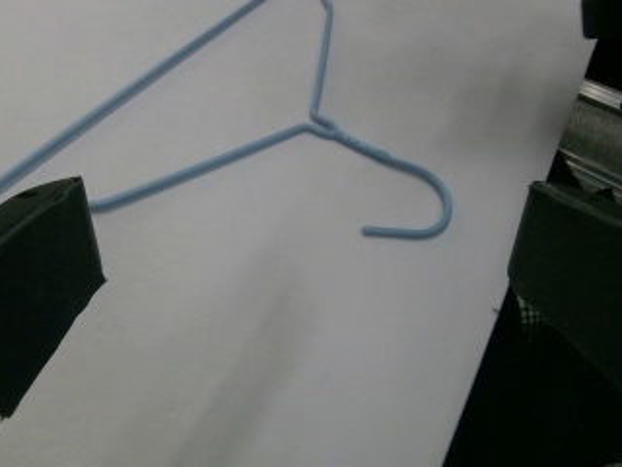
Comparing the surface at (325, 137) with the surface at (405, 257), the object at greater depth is the surface at (325, 137).
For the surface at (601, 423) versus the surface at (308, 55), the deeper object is the surface at (308, 55).
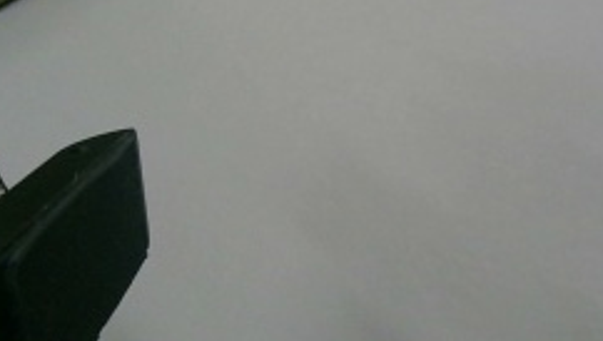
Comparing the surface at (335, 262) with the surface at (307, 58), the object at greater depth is the surface at (307, 58).
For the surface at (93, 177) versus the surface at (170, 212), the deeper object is the surface at (170, 212).
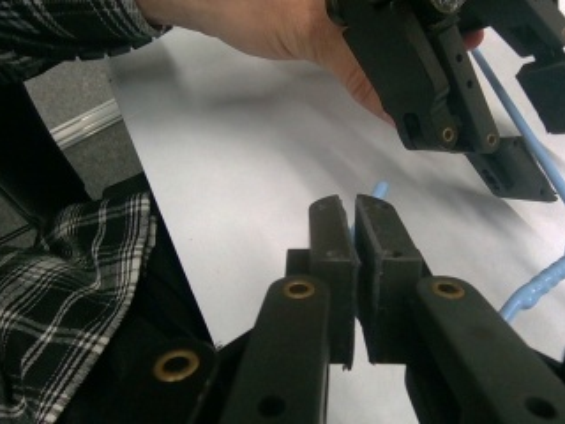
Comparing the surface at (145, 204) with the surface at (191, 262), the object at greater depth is the surface at (145, 204).
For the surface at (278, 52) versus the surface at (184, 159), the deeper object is the surface at (184, 159).
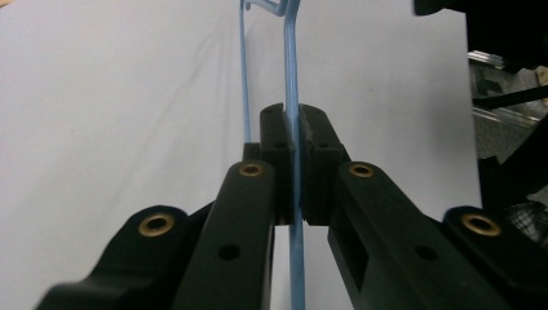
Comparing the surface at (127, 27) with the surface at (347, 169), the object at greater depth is the surface at (127, 27).
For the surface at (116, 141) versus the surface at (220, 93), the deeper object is the surface at (220, 93).
